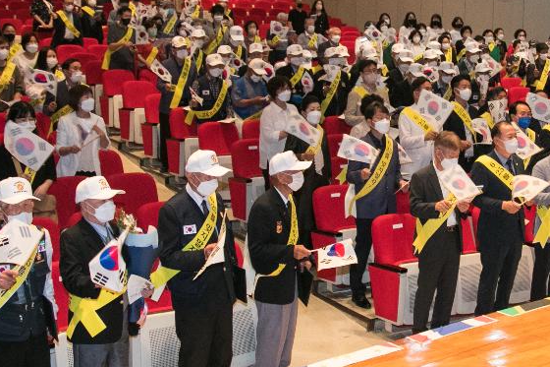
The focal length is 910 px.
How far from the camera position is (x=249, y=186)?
8.63 m

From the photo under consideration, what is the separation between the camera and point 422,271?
657cm

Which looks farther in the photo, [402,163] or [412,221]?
[402,163]

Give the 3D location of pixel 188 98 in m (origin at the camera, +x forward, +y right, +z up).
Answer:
(10.33, -0.96, 0.95)

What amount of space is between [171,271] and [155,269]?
0.73 meters

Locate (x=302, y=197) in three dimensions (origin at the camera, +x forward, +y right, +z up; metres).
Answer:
(7.60, 0.24, -0.11)

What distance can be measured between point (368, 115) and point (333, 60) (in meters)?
4.09

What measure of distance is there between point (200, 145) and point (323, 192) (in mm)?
2044

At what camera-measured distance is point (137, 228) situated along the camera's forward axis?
536 cm

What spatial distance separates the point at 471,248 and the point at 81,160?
338 centimetres

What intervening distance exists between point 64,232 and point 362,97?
4.65 metres

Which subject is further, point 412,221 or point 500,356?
point 412,221

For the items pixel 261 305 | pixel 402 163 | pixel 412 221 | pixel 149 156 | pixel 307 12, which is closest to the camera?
pixel 261 305

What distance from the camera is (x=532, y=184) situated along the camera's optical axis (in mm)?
6323

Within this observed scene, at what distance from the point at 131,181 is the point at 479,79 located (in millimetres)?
6222

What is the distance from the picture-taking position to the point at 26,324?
481 centimetres

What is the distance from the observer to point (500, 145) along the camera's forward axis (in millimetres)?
6705

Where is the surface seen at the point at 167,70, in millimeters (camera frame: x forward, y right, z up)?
(10562, -1214, 1297)

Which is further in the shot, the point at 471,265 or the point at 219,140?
the point at 219,140

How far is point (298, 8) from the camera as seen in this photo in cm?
1836

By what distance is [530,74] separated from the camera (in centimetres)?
1377

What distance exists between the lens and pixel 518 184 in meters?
6.40

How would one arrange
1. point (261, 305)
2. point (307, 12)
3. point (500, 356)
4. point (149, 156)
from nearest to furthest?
1. point (500, 356)
2. point (261, 305)
3. point (149, 156)
4. point (307, 12)
